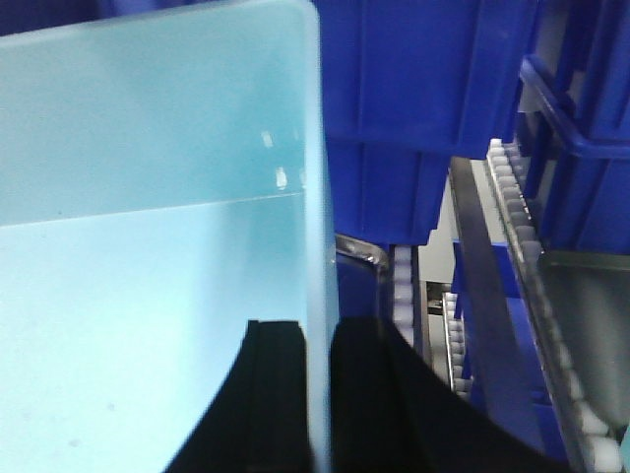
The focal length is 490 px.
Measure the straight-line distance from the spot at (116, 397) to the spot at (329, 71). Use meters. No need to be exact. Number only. 0.37
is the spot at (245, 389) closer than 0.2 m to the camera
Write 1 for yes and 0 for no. 1
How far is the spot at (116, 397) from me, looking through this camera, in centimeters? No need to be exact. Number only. 20
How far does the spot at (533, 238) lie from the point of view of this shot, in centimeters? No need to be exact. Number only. 64
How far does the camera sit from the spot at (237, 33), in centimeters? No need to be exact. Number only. 20
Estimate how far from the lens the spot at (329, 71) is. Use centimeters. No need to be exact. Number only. 48
